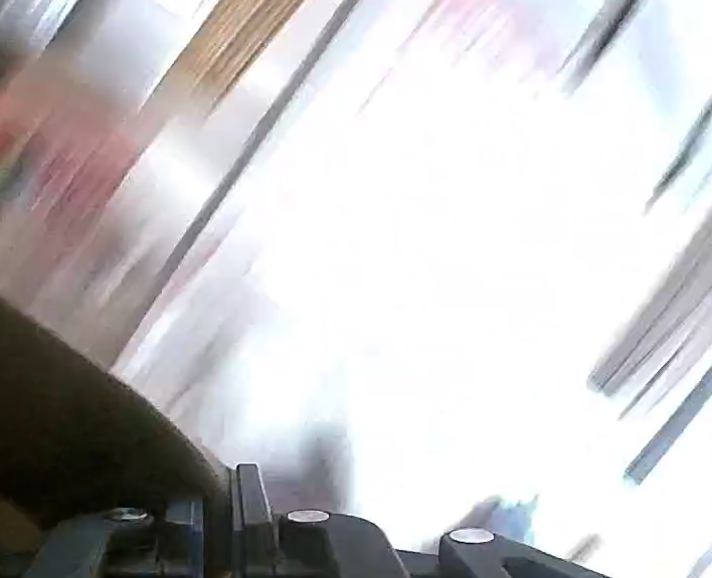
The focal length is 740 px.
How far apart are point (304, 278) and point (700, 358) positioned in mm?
3132

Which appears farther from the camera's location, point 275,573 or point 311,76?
point 311,76

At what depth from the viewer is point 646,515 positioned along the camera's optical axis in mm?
3692

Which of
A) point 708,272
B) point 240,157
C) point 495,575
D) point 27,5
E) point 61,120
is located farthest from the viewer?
point 708,272

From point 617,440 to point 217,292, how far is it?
3349mm

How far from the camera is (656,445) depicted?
3.81 meters

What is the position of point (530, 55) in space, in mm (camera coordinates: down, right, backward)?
(-609, 479, -1892)

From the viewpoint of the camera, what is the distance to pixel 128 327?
0.82 metres

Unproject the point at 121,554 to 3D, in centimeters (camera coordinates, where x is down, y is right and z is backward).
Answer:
(3.5, -3.0, -9.1)

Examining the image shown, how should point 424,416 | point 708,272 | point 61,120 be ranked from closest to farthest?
point 61,120 < point 424,416 < point 708,272

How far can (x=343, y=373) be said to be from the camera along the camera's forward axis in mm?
1520

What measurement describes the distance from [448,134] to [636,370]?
2432 millimetres

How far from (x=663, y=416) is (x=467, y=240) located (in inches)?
98.04

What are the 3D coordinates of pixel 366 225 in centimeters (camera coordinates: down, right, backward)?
(-13.2, 2.3, -157.4)

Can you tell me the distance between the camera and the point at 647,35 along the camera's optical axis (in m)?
2.29

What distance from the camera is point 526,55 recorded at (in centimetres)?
188.0

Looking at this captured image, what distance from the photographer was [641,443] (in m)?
3.85

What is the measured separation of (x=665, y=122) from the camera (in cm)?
274.7

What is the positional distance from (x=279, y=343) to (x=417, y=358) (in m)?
0.71

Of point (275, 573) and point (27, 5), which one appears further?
point (27, 5)

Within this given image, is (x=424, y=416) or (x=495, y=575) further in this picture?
(x=424, y=416)

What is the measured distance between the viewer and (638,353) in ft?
12.02

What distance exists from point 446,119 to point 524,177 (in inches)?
20.20
